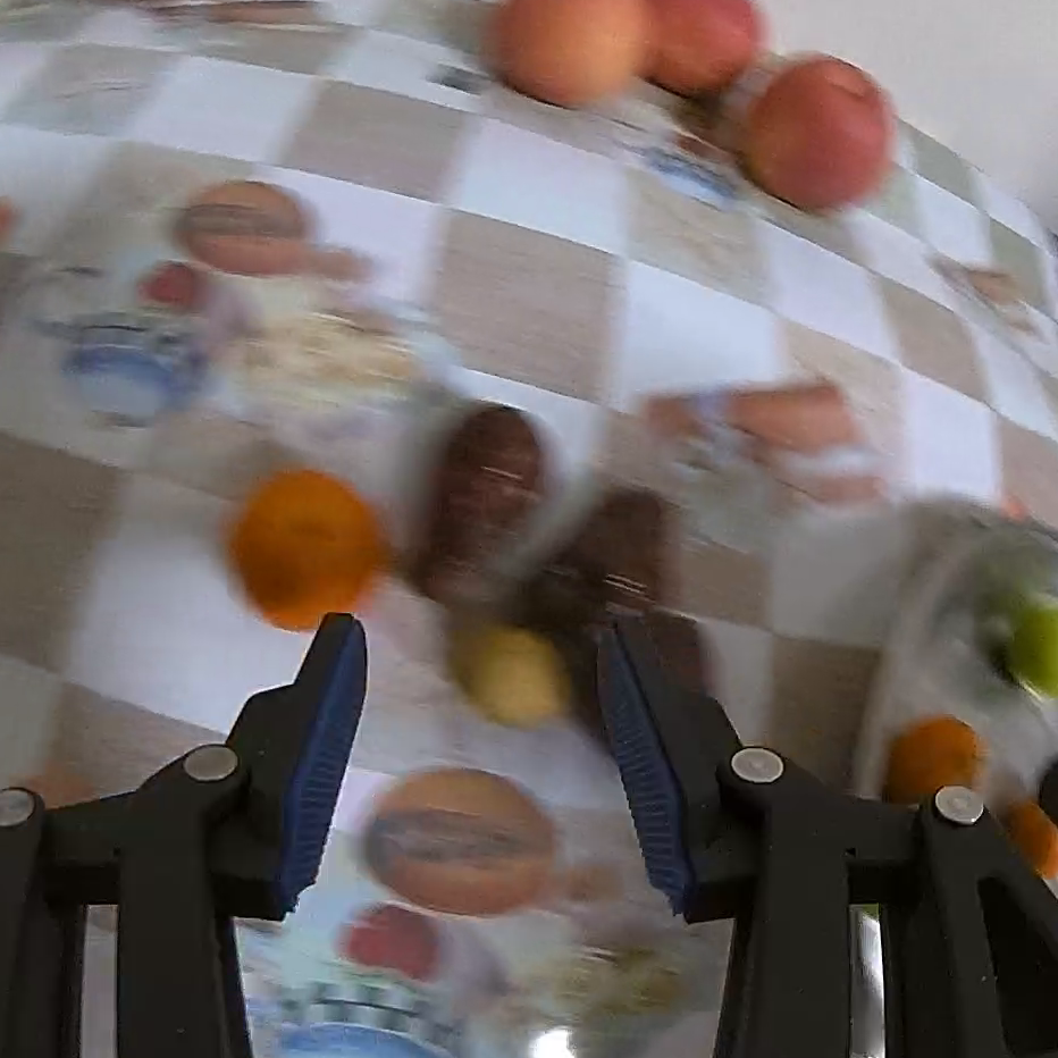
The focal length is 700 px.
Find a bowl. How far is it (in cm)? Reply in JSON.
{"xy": [929, 580], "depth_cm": 18.6}
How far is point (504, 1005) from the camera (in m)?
0.14
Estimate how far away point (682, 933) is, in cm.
15.4
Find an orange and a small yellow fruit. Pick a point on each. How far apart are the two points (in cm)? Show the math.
Orange: at (304, 546), depth ≈ 15.1 cm
Small yellow fruit: at (514, 677), depth ≈ 15.9 cm
Gap in the image plane ≈ 5.7 cm
Depth gap = 15.9 − 15.1 = 0.8 cm
Distance = √(gap in the image plane² + depth gap²) = √(5.7² + 0.8²) = 5.8 cm
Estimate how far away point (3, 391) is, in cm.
17.8
